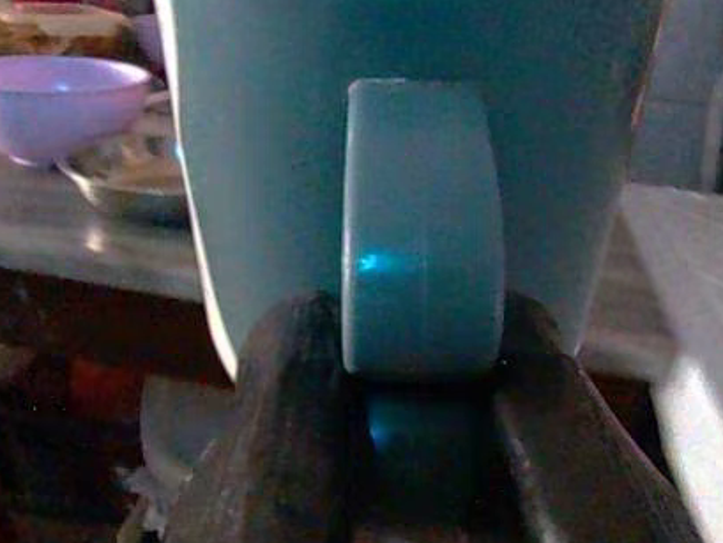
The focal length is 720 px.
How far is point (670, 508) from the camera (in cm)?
6.2
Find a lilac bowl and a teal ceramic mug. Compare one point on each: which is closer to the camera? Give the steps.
Lilac bowl: at (32, 107), depth ≈ 50.9 cm
Teal ceramic mug: at (409, 66), depth ≈ 8.7 cm
Comparison: 8.7 < 50.9
Closer to the camera: teal ceramic mug
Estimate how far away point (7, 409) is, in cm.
100.6
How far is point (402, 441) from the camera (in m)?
0.075
